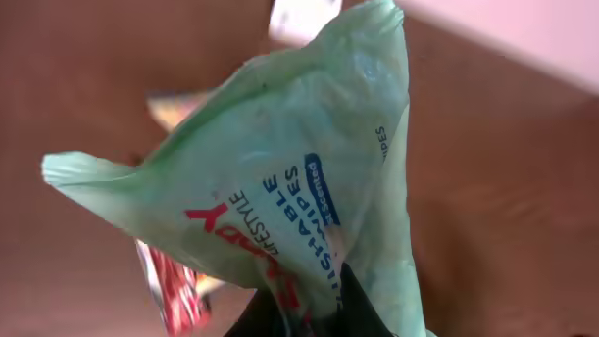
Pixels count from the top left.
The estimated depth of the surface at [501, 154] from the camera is 0.55 metres.
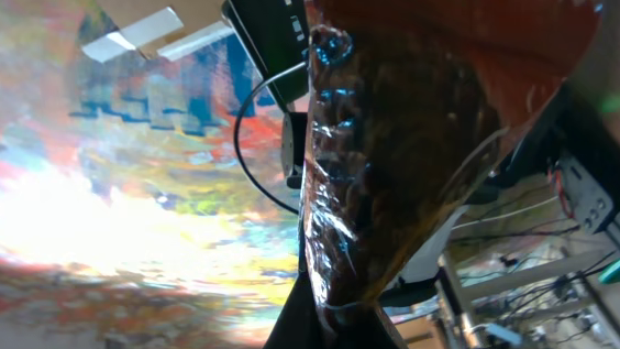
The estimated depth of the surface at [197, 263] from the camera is 1.71 metres.
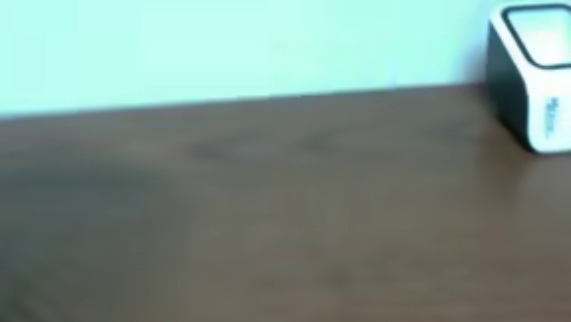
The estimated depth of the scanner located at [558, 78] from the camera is 0.46 metres.
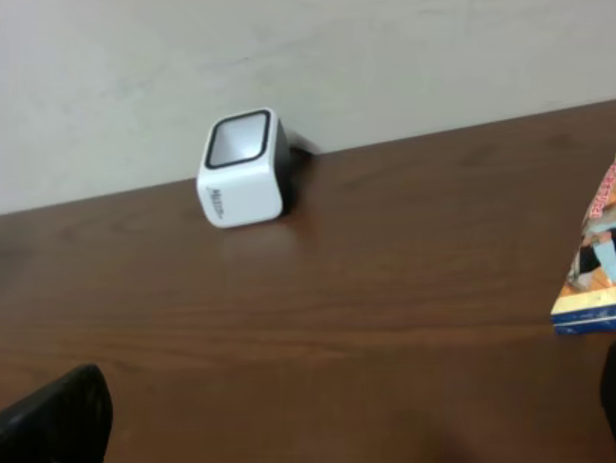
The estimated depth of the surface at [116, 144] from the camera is 0.68 metres.
